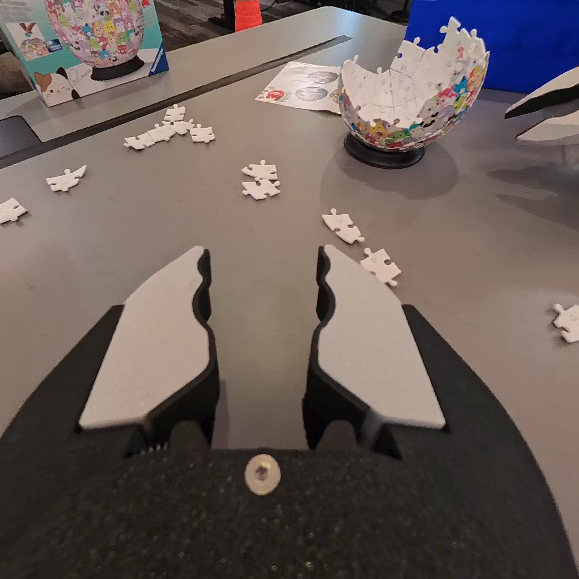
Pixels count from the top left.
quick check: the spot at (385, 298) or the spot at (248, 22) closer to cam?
The spot at (385, 298).
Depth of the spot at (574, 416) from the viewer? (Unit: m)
0.196 meters.
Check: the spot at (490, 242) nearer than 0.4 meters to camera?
Yes.
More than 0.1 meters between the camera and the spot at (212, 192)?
Yes.
